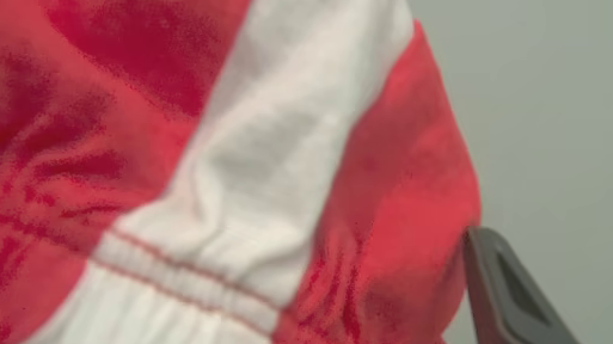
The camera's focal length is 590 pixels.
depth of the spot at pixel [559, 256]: 56.0 cm
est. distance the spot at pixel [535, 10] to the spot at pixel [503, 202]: 18.1 cm
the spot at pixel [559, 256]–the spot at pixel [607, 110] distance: 14.7 cm
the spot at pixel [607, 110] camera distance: 51.3 cm
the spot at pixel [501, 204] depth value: 56.5 cm
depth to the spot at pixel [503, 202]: 56.5 cm
